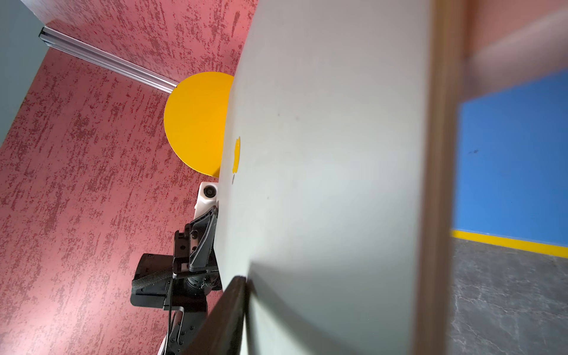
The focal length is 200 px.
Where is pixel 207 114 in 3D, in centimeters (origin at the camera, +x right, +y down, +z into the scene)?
(-14.6, -11.1, 39.8)

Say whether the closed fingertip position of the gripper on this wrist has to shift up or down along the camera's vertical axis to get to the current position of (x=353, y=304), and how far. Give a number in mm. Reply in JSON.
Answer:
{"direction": "up", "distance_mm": 22}

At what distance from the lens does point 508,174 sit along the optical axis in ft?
0.714

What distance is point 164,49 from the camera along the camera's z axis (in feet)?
1.674

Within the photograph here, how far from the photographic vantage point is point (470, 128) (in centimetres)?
26.2

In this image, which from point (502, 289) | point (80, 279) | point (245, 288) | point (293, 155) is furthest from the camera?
point (80, 279)

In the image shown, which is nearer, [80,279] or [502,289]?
[502,289]

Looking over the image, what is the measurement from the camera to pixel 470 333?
0.316 meters

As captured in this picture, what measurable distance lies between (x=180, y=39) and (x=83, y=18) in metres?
0.242

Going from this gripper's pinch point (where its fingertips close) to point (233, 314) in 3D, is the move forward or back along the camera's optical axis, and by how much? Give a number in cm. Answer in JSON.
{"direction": "back", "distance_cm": 2.2}

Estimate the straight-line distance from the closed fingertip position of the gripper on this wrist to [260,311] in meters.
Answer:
0.016

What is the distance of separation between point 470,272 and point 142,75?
934 mm

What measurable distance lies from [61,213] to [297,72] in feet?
2.597

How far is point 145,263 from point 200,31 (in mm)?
431

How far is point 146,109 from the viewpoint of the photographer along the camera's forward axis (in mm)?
647

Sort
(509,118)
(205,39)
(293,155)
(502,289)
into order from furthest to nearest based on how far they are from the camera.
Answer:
(205,39), (502,289), (509,118), (293,155)

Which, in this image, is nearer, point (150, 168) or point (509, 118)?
point (509, 118)

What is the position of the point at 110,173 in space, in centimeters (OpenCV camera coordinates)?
(-51.3, -0.2, 59.9)

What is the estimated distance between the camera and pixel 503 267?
302 millimetres

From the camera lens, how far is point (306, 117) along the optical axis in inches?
2.44

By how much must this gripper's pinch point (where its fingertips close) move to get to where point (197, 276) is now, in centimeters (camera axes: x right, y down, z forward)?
(-12.6, 9.3, 20.4)

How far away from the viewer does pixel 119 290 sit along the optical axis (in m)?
0.585

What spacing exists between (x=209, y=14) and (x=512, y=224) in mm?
527

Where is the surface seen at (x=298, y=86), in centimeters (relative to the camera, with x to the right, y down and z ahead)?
(0.6, -2.8, 6.9)

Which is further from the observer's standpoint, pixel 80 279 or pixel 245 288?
pixel 80 279

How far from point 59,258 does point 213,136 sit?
1.860 feet

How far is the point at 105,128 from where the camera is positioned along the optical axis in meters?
0.603
